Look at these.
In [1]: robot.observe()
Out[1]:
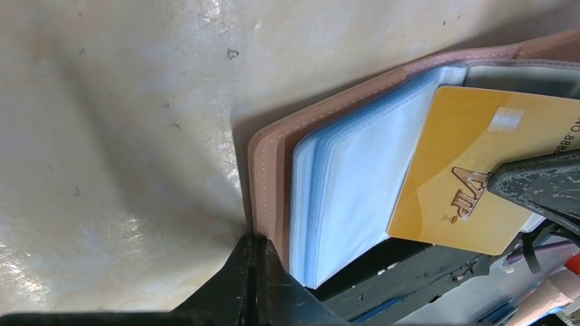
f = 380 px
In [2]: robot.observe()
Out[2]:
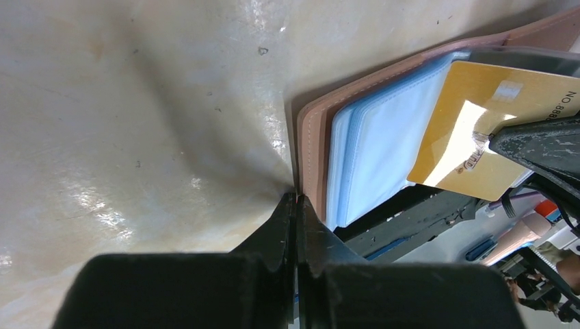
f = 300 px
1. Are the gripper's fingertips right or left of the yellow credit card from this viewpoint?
left
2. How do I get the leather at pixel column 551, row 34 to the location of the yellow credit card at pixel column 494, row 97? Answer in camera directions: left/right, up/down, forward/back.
left: 35 millimetres, then down: 34 millimetres, then back: 11 millimetres
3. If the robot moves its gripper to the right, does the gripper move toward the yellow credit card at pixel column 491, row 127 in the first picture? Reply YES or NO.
YES
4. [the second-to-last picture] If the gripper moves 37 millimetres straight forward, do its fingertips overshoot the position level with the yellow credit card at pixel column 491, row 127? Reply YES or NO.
YES
